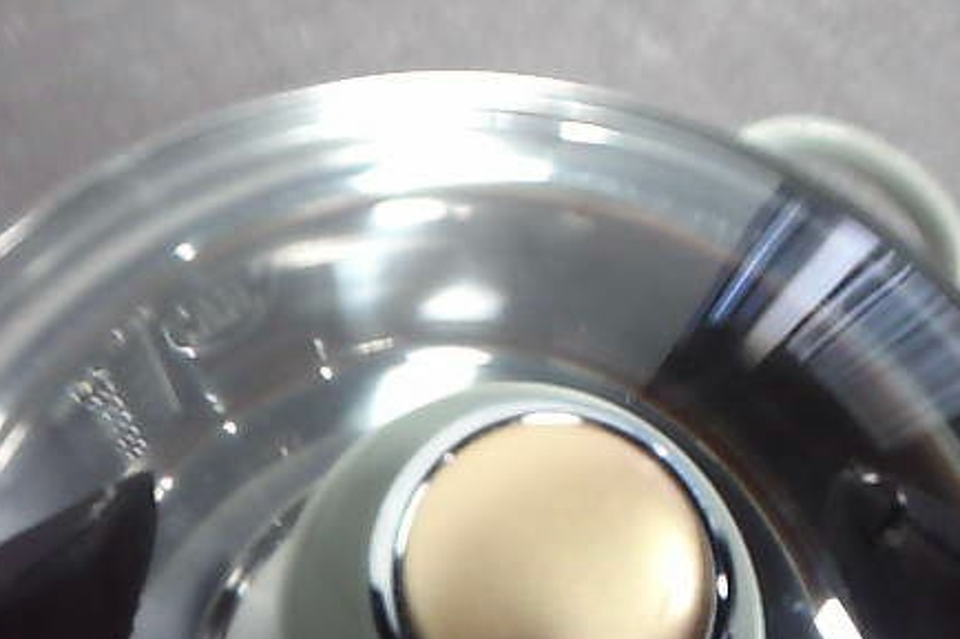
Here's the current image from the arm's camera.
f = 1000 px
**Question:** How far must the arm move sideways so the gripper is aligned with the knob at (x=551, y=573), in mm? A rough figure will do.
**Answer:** Close to 7 millimetres to the right.

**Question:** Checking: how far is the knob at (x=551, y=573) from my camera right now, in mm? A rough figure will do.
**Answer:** About 126 millimetres.

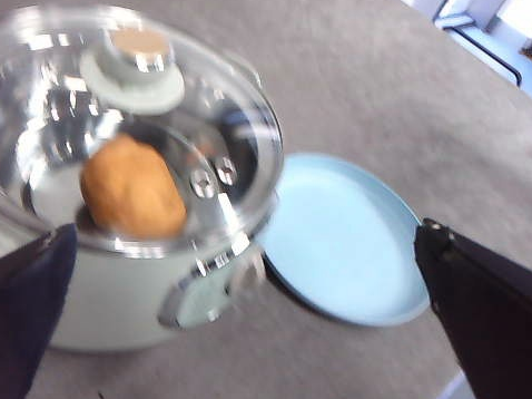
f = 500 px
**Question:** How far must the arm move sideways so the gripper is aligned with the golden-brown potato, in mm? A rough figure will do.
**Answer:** Close to 82 millimetres to the left.

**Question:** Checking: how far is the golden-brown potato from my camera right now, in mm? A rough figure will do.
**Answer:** About 360 millimetres.

